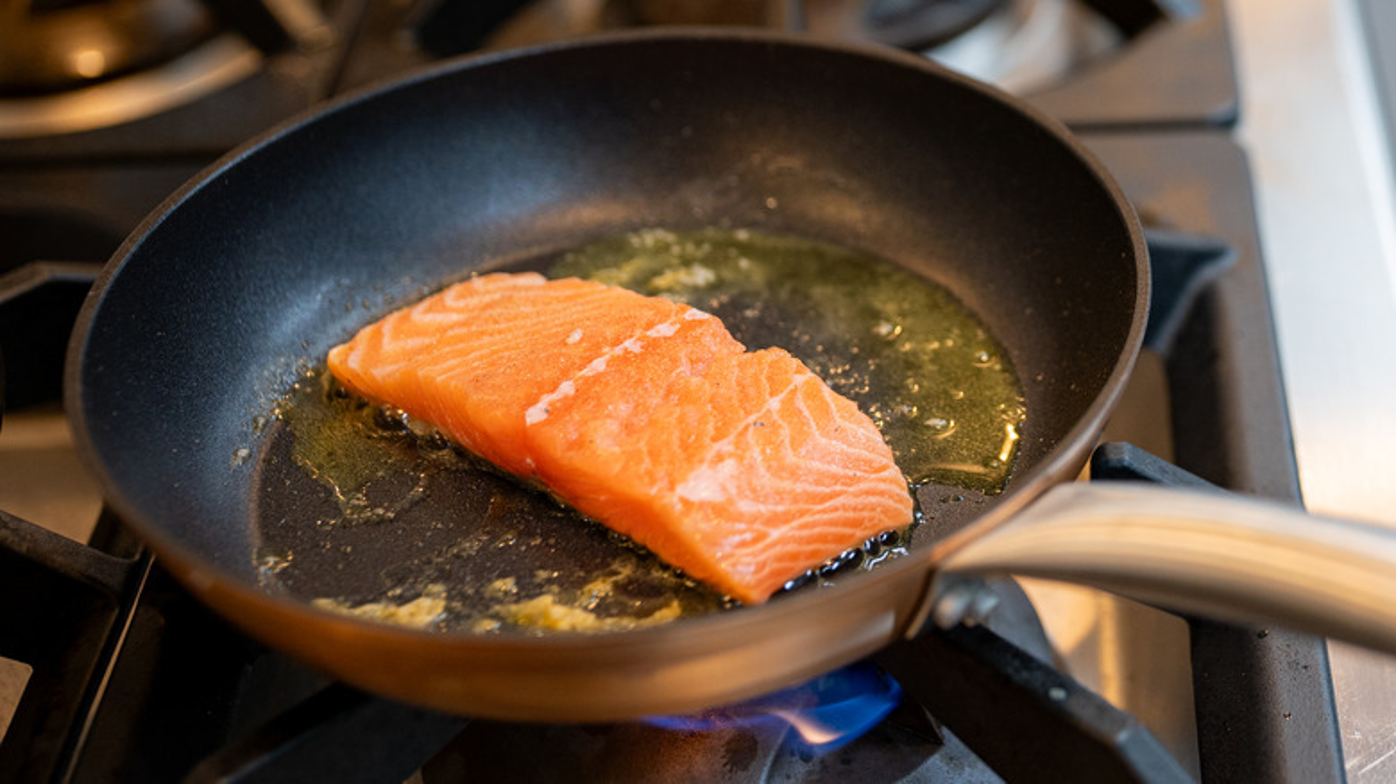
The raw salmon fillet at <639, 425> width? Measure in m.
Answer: Close to 0.055 m.
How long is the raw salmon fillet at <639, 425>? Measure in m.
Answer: Around 0.135 m long.
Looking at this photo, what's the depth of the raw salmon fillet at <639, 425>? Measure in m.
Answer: I'd say 0.356 m.
